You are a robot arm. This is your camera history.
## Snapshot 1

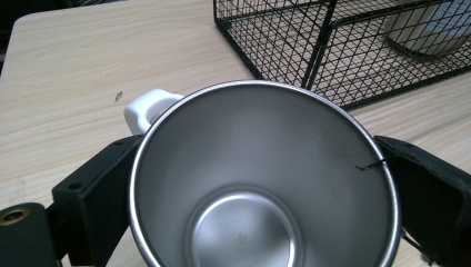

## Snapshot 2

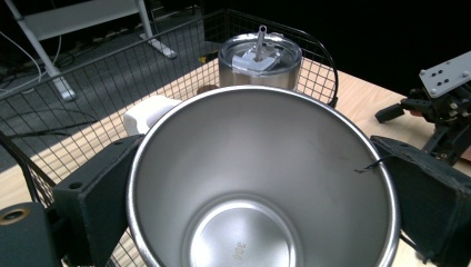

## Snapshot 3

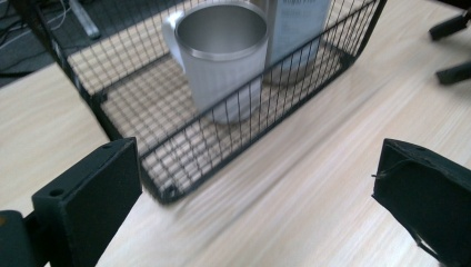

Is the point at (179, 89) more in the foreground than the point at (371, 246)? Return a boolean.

False

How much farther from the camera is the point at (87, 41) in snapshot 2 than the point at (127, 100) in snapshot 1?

1.770 m

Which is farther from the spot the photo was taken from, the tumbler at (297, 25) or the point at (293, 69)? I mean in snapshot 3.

The point at (293, 69)

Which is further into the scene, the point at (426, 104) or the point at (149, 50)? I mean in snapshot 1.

The point at (149, 50)

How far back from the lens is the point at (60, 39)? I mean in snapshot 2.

1.770 m

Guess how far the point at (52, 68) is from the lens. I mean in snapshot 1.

0.267 m

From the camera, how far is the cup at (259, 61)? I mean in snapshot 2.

0.234 m

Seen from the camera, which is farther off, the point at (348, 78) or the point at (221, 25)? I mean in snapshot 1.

The point at (221, 25)

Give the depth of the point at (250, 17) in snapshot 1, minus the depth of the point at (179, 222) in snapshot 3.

0.115 m

